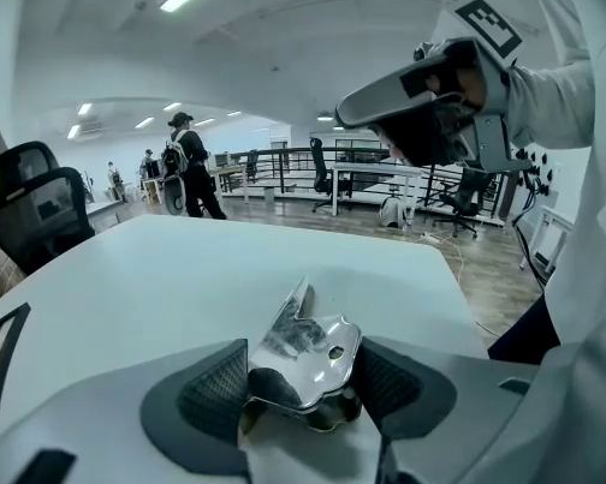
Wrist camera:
From the lens, the spot at pixel (212, 238) is about thirty centimetres away.
Of the two, the spot at pixel (194, 95) and the spot at pixel (444, 154), the one nearest the camera is the spot at pixel (444, 154).
Judging by eye, the spot at pixel (425, 219) is two hundred fifty-two centimetres from the camera.
The spot at pixel (243, 217) sits two hundred sixty-three centimetres from the camera.
The real-world distance between the spot at pixel (425, 219) and the spot at pixel (243, 217) is approximately two hundred seventy-eight centimetres.
Of the spot at pixel (219, 292) and the spot at pixel (325, 272), the one farther from the camera is the spot at pixel (325, 272).
